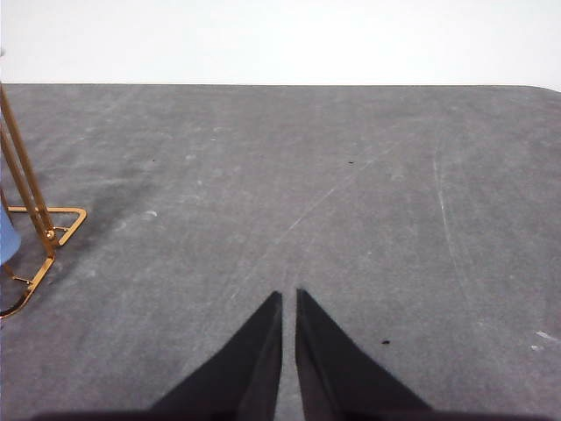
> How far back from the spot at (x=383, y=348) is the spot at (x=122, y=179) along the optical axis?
171mm
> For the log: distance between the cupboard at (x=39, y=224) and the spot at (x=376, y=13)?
544mm
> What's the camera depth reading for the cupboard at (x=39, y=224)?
294mm
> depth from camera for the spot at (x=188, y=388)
73mm
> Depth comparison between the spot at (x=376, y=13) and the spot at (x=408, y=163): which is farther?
the spot at (x=376, y=13)
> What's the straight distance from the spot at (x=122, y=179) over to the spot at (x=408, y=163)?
310mm
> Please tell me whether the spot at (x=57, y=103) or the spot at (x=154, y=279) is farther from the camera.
the spot at (x=57, y=103)
